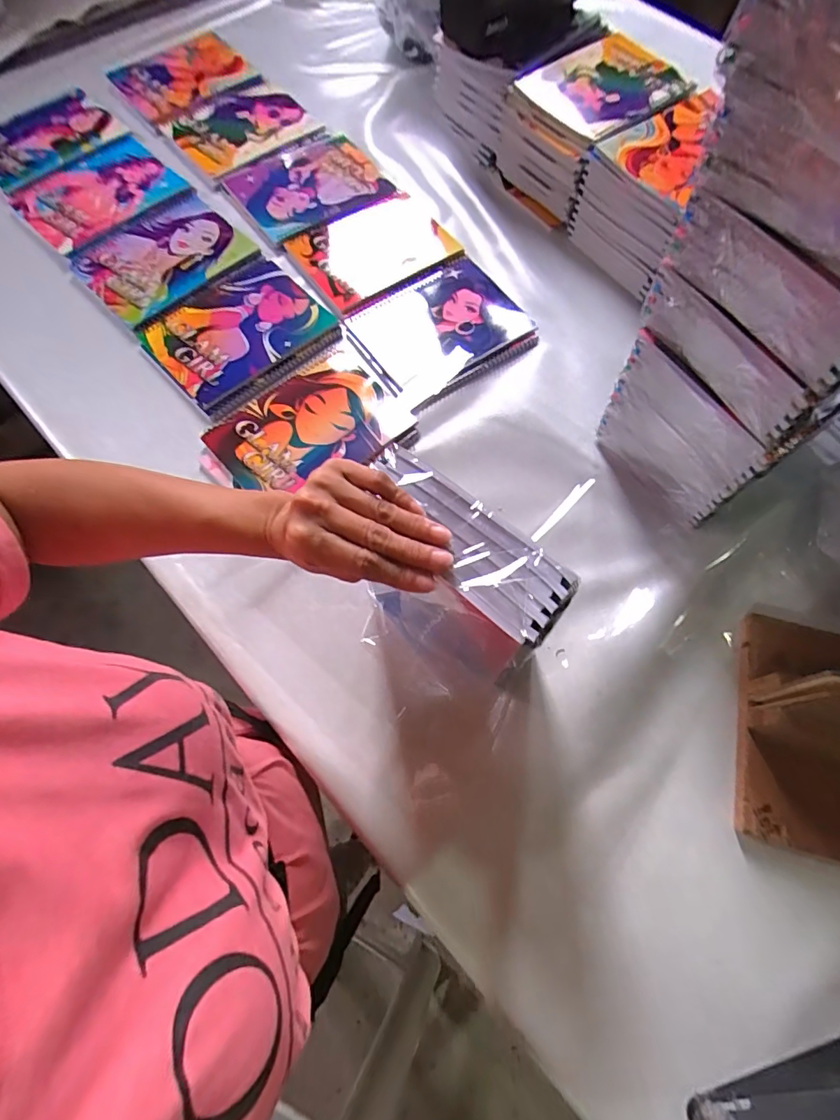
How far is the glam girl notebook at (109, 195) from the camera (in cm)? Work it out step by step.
Edges: (32, 229), (159, 160)
Physical size ≈ 20.1 cm
Size in the image = √((159 - 32)² + (229 - 160)²) = 145 px
Focal length ≈ 490 px
Depth = focal length × physical size / size in the image = 490 × 20.1 / 145 = 67.9 cm
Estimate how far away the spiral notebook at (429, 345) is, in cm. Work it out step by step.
Edges: (376, 369), (506, 294)
Physical size ≈ 18.9 cm
Size in the image = √((506 - 376)² + (369 - 294)²) = 150 px
Depth = focal length × physical size / size in the image = 490 × 18.9 / 150 = 61.7 cm
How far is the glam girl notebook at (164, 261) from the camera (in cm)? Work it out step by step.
Edges: (96, 296), (225, 217)
Physical size ≈ 19.8 cm
Size in the image = √((225 - 96)² + (296 - 217)²) = 151 px
Depth = focal length × physical size / size in the image = 490 × 19.8 / 151 = 64.3 cm
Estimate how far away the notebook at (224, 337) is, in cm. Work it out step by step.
Edges: (170, 378), (303, 289)
Physical size ≈ 19.8 cm
Size in the image = √((303 - 170)² + (378 - 289)²) = 160 px
Depth = focal length × physical size / size in the image = 490 × 19.8 / 160 = 60.6 cm
